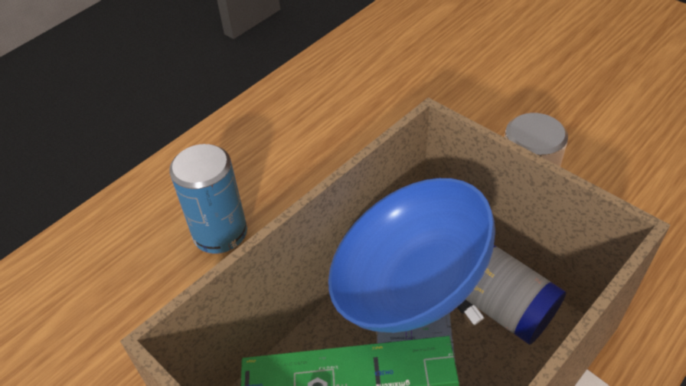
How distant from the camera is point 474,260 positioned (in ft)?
1.860

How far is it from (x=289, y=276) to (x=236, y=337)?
7.5cm

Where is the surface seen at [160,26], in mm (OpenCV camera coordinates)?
(-754, -688, 2703)

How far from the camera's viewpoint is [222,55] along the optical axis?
2547 mm

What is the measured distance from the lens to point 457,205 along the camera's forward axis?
0.604 meters

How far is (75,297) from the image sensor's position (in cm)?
73.8

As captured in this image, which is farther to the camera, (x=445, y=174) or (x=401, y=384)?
(x=445, y=174)

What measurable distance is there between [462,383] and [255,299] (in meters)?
0.221

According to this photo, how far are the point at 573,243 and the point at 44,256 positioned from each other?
59.8cm

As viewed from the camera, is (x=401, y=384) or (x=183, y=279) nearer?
(x=401, y=384)

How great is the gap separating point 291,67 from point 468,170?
418 mm

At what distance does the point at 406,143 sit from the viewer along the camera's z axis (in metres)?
0.674

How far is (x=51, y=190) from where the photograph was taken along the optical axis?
6.893 feet

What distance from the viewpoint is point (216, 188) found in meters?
0.691

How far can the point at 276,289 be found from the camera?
2.047 ft

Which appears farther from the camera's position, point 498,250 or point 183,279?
point 183,279

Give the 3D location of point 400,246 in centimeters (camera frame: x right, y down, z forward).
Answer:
(5.6, 5.2, 63.0)
